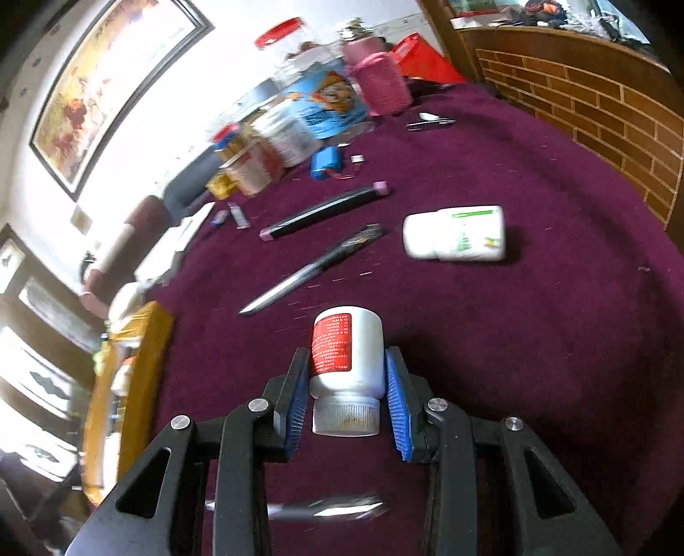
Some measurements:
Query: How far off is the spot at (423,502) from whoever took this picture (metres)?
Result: 0.091
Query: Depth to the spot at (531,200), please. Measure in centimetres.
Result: 15.3
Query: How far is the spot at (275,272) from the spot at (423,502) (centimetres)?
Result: 22.9
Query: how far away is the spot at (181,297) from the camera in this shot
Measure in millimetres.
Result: 355
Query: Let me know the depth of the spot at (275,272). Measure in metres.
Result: 0.256
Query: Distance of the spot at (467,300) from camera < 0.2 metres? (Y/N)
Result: Y
